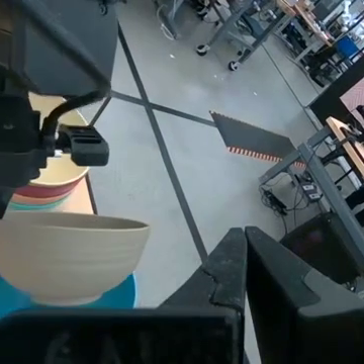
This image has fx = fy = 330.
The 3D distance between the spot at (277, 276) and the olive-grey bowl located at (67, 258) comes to 0.22 meters.
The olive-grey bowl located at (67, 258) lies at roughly 0.26 meters from the camera.
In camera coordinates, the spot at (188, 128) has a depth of 2.62 meters.
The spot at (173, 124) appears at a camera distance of 2.52 meters.
